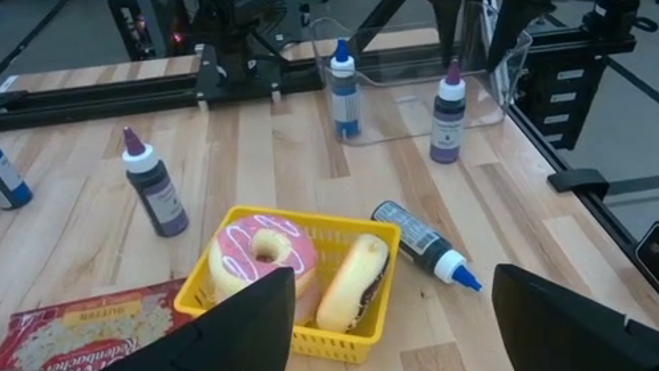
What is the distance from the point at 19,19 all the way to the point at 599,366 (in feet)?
15.809

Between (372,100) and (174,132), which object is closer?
(372,100)

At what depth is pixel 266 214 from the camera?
1.251ft

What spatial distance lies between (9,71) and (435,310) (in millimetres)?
3626

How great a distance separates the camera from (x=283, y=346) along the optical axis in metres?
0.092

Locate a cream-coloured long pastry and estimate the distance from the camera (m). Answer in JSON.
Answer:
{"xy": [351, 282], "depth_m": 0.295}

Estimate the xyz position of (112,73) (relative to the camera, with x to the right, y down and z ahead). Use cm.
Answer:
(-37.0, -19.0, 77.2)

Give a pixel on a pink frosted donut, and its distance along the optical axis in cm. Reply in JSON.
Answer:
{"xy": [265, 258], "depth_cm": 34.8}

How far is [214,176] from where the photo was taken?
53.2cm

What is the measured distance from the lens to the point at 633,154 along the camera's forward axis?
1.831 m

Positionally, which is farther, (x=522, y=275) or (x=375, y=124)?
(x=375, y=124)

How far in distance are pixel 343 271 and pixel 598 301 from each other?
23.0 centimetres

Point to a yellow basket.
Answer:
(298,331)

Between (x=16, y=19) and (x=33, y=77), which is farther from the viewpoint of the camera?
(x=16, y=19)

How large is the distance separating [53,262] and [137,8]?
227.0 cm

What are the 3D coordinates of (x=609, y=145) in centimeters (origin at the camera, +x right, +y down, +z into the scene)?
(129.1, -18.6, 190.0)

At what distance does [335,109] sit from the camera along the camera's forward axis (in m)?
0.540

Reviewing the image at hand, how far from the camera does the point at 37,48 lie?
10.857 ft

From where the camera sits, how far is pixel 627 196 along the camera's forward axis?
5.355 ft

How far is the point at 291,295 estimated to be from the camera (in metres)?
0.098
